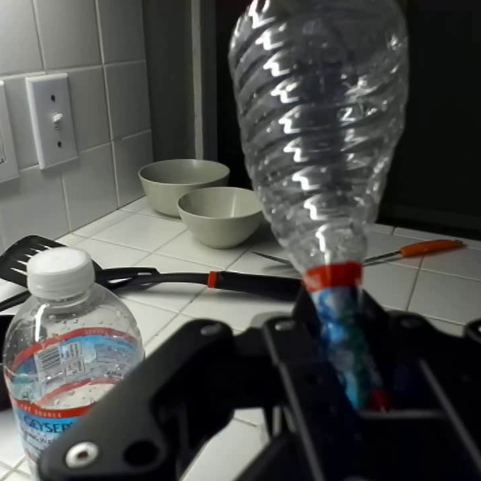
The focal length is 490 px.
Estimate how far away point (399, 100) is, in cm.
14.3
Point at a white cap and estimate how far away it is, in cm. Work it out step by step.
Location: (60, 269)
Endpoints: (27, 273), (94, 273)
Size in the image = 94 − 27 = 67 px
Physical size ≈ 2.8 cm
Depth = focal length × physical size ÷ size in the image = 490 × 2.8 ÷ 67 = 20.5 cm
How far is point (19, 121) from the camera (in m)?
0.628
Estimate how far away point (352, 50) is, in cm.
13.8
